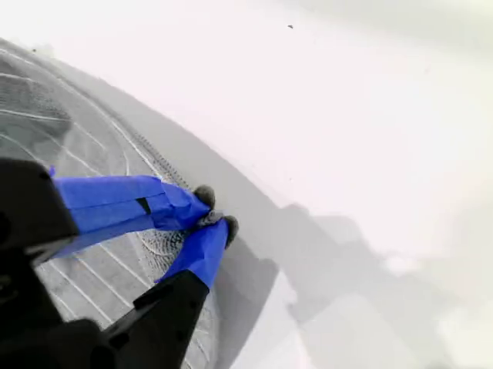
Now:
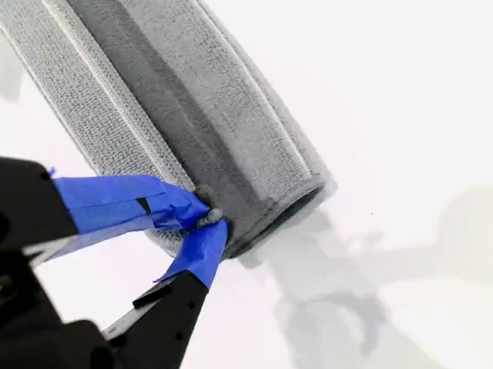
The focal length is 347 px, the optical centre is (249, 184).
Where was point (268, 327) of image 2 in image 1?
out of view
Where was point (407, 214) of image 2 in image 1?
out of view
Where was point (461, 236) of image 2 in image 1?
out of view
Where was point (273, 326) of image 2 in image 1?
out of view
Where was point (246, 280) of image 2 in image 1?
out of view
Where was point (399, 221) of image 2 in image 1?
out of view
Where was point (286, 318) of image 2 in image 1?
out of view
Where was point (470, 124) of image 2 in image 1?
out of view
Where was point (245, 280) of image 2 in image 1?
out of view
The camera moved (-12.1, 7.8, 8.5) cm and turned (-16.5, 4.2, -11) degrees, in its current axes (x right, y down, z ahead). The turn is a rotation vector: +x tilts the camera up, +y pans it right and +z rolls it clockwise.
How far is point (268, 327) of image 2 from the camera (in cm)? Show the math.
Match in image 1: out of view, so can't triangulate
Estimated depth ≈ 20.5 cm
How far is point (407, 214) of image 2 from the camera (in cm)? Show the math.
Match in image 1: out of view, so can't triangulate
Estimated depth ≈ 16.3 cm
